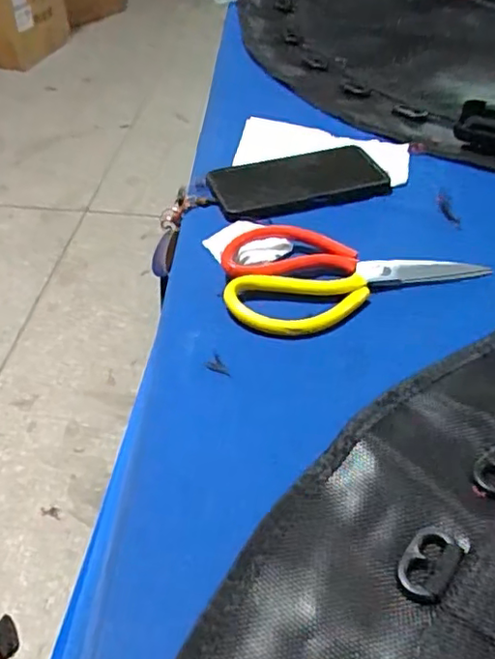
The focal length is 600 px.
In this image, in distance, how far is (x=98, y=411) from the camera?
1.278 metres

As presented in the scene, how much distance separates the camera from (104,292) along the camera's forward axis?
5.170 feet

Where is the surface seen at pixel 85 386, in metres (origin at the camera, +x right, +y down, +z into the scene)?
(-0.361, 0.126, 1.339)

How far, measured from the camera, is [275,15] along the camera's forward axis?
0.864 meters

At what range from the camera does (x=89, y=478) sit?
1.159m

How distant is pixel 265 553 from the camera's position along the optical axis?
31.7 centimetres

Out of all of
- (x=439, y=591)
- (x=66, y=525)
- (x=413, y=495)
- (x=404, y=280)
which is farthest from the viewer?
(x=66, y=525)

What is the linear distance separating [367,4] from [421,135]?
42.1 centimetres

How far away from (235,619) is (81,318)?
1.269 meters

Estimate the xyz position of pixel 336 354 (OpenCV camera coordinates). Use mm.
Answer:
(65, 18, 438)

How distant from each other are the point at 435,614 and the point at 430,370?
16.6cm

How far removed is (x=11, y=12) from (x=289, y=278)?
7.957 feet

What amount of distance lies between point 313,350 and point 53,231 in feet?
4.886

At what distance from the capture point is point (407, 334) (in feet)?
1.510

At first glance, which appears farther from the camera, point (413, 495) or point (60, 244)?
point (60, 244)

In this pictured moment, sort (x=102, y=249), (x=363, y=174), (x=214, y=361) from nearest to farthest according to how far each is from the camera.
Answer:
(x=214, y=361), (x=363, y=174), (x=102, y=249)

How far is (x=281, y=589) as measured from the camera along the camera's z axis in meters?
0.303

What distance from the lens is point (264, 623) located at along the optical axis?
29.2 cm

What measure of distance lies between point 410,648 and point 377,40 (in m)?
0.848

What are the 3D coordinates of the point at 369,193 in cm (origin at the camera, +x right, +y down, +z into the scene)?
(11.6, -12.9, 56.9)

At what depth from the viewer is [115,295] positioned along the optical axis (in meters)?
1.563

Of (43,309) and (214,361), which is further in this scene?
(43,309)

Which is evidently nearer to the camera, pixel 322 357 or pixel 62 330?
pixel 322 357
